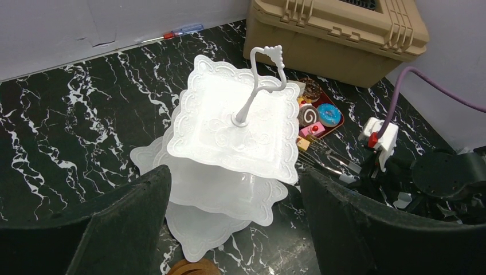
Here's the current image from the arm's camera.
[INFO] forward reach from the gripper tips to the white three-tier stand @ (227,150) (cm): 8.8
[INFO] left/right shift for the white three-tier stand (cm; count right as positive): -1.0
